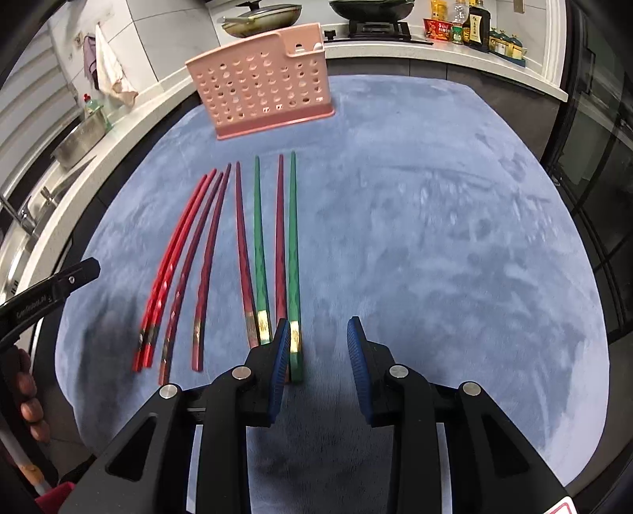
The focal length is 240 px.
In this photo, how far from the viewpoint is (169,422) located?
0.165 ft

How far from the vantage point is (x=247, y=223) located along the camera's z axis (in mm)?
220

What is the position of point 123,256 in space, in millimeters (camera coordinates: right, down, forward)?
(-244, -12, 236)

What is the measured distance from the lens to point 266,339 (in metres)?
0.157

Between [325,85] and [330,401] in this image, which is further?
[325,85]

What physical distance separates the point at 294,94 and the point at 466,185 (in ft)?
0.809

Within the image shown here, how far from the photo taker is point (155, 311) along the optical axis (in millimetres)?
185

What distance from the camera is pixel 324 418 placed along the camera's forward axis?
0.129 metres

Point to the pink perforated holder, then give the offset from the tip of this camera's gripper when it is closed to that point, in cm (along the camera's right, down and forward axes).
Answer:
(261, 83), offset (-7.5, -27.7, 12.2)

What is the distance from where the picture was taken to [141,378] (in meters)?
0.156

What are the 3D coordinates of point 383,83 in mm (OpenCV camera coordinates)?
(127, -355, 369)

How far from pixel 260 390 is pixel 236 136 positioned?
35.8cm

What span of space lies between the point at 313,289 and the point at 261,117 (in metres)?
0.271

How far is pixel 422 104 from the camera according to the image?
0.305 metres

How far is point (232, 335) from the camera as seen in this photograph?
0.547ft

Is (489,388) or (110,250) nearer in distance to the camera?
(489,388)

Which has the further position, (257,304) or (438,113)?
(438,113)

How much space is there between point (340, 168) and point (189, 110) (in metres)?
0.681

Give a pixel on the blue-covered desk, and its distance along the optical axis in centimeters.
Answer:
[435, 237], 18.0 centimeters
